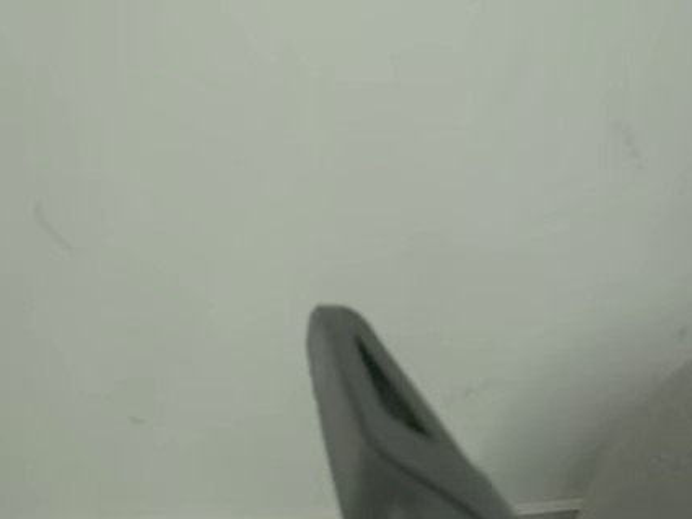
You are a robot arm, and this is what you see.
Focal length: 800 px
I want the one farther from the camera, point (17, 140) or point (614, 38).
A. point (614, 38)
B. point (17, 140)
A. point (614, 38)
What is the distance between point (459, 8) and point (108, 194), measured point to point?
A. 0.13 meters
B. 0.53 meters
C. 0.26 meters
C. 0.26 meters
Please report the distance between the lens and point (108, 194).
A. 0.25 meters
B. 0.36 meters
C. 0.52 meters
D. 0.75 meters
C. 0.52 meters
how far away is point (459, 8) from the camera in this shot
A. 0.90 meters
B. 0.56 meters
B. 0.56 meters
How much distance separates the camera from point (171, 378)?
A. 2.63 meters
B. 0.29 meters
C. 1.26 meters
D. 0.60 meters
D. 0.60 meters
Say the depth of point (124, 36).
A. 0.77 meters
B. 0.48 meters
B. 0.48 meters
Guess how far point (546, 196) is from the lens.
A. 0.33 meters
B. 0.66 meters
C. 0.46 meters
B. 0.66 meters
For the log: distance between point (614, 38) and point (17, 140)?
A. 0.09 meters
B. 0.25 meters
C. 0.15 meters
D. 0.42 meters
D. 0.42 meters
